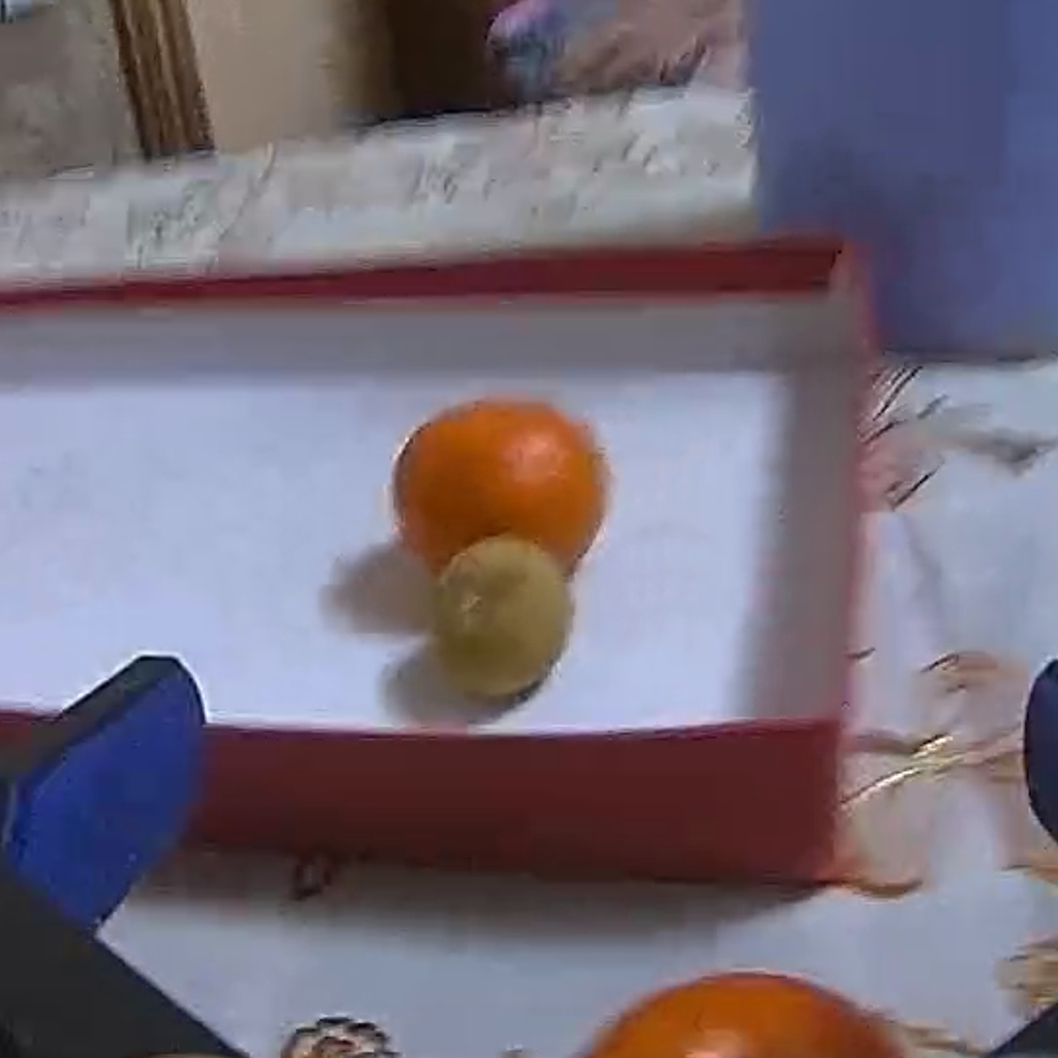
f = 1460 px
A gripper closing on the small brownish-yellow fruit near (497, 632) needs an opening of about 25 millimeters.
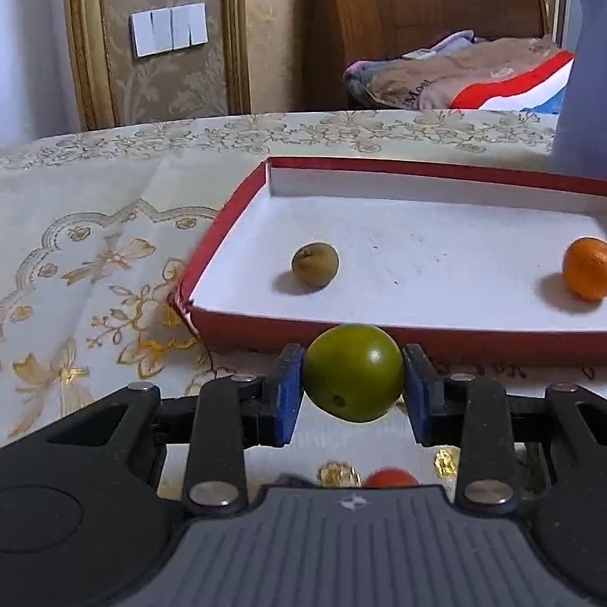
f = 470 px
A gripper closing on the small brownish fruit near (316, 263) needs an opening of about 29 millimeters.
